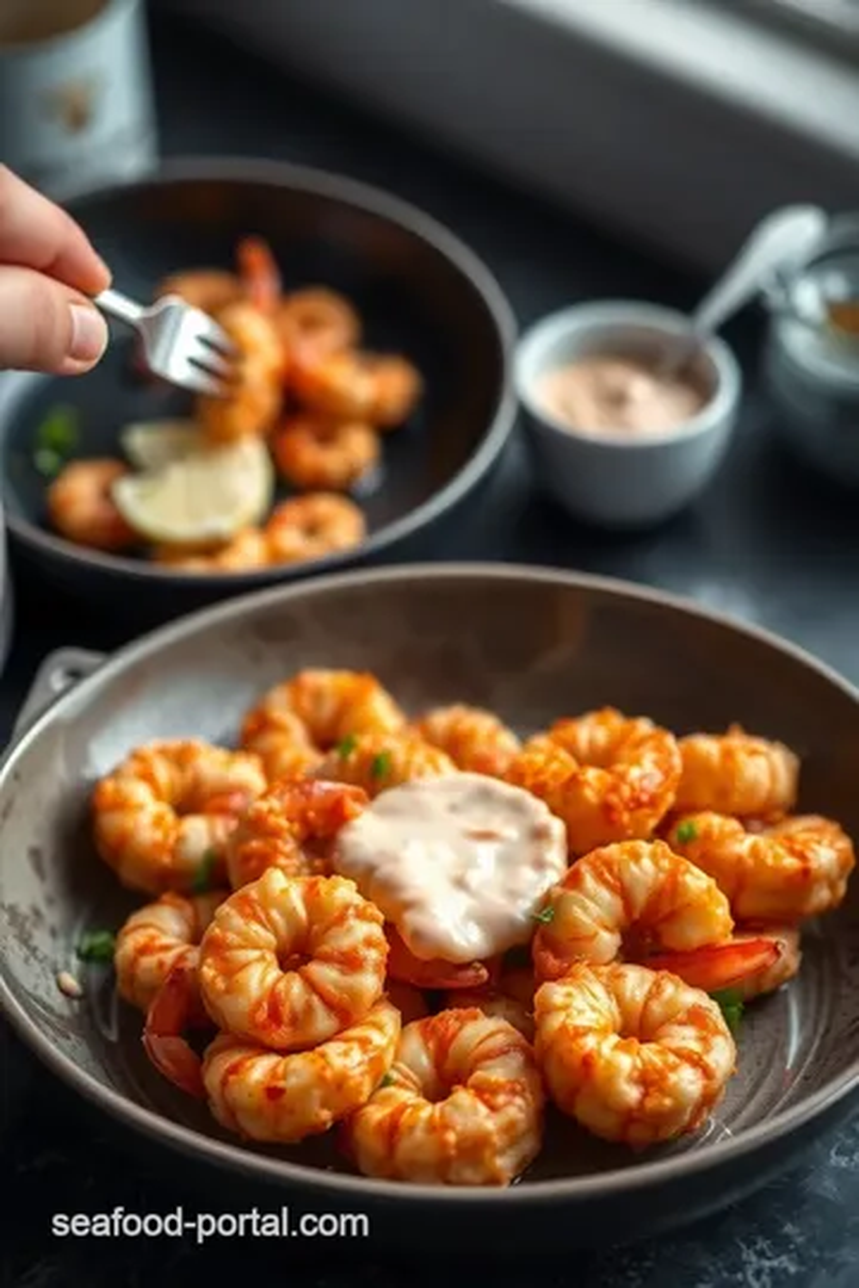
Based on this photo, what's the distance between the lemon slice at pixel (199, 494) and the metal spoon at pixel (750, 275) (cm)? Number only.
20.0
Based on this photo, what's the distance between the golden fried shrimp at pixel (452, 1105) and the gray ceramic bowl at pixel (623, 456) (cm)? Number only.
28.2
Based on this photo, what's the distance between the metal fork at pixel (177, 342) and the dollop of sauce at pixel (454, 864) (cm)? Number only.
21.8
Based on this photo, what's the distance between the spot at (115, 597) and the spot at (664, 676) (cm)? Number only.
17.2
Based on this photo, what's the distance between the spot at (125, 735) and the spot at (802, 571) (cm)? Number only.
24.1
